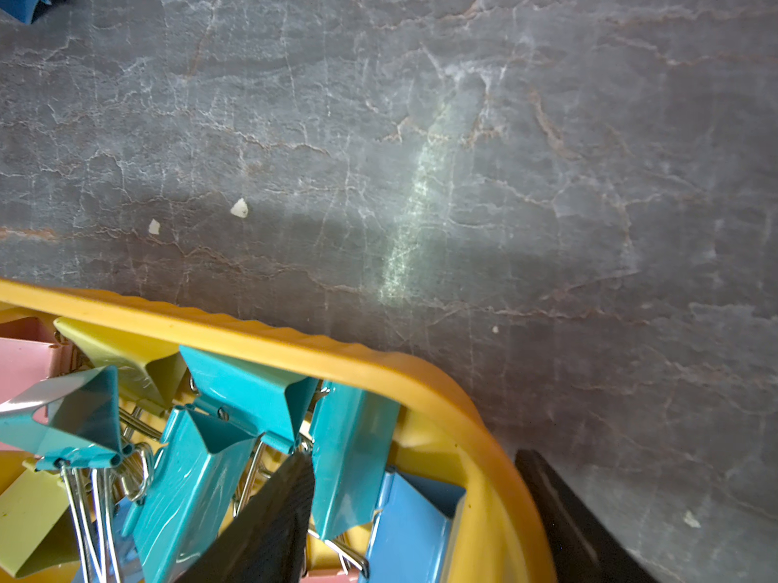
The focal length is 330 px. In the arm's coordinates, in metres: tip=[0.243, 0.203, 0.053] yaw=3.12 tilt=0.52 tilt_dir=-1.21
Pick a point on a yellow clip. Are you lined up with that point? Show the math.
Yellow clip: at (147, 359)
Going straight down, the gripper lands at: (427, 430)
Offset right in the picture ≈ -0.111 m
Offset up in the picture ≈ 0.023 m
Picture right, in the arm's axes = (cos(yaw), sin(yaw)) = (cos(3.12), sin(3.12)) = (-1.000, 0.022)
Picture up, in the arm's axes = (-sin(yaw), cos(yaw)) = (-0.022, -1.000)
Move = offset right * picture right + offset up * picture up = -0.111 * (-1.000, 0.022) + 0.023 * (-0.022, -1.000) = (0.110, -0.025) m
Target = tip + move = (0.243, 0.203) + (0.110, -0.025) = (0.353, 0.178) m
Length of the move = sqrt(0.110^2 + (-0.025)^2) = 0.113 m
Lined up (within 0.02 m)? 0.113 >= 0.02, so no
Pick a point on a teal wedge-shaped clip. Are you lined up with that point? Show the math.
Teal wedge-shaped clip: at (79, 436)
Going straight down, the gripper lands at: (427, 430)
Offset right in the picture ≈ -0.118 m
Offset up in the picture ≈ 0.000 m
Picture right, in the arm's axes = (cos(yaw), sin(yaw)) = (cos(3.12), sin(3.12)) = (-1.000, 0.022)
Picture up, in the arm's axes = (-sin(yaw), cos(yaw)) = (-0.022, -1.000)
Move = offset right * picture right + offset up * picture up = -0.118 * (-1.000, 0.022) + 0.000 * (-0.022, -1.000) = (0.118, -0.003) m
Target = tip + move = (0.243, 0.203) + (0.118, -0.003) = (0.361, 0.200) m
Length of the move = sqrt(0.118^2 + (-0.003)^2) = 0.118 m
Lined up (within 0.02 m)? 0.118 >= 0.02, so no
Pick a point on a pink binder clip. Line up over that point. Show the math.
Pink binder clip: at (26, 357)
Going straight down, the gripper lands at: (427, 430)
Offset right in the picture ≈ -0.167 m
Offset up in the picture ≈ 0.021 m
Picture right, in the arm's axes = (cos(yaw), sin(yaw)) = (cos(3.12), sin(3.12)) = (-1.000, 0.022)
Picture up, in the arm's axes = (-sin(yaw), cos(yaw)) = (-0.022, -1.000)
Move = offset right * picture right + offset up * picture up = -0.167 * (-1.000, 0.022) + 0.021 * (-0.022, -1.000) = (0.167, -0.025) m
Target = tip + move = (0.243, 0.203) + (0.167, -0.025) = (0.410, 0.178) m
Length of the move = sqrt(0.167^2 + (-0.025)^2) = 0.169 m
Lined up before the move (within 0.02 m)? 0.169 >= 0.02, so no
